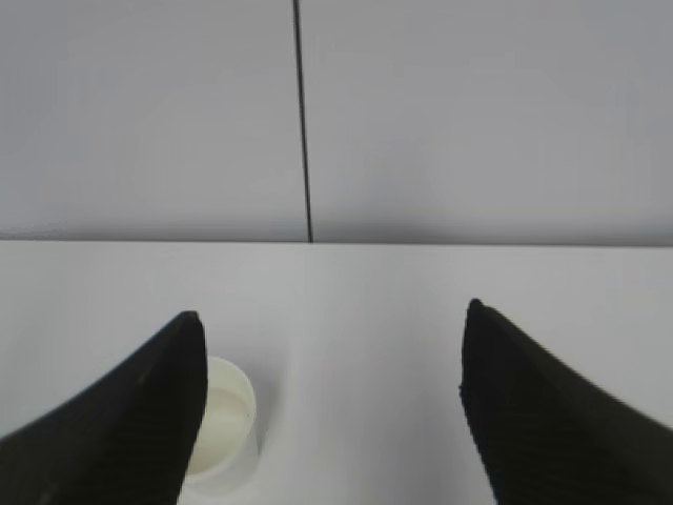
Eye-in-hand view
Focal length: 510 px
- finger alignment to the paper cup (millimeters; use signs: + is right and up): -62, -184
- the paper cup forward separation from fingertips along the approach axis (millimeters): 126
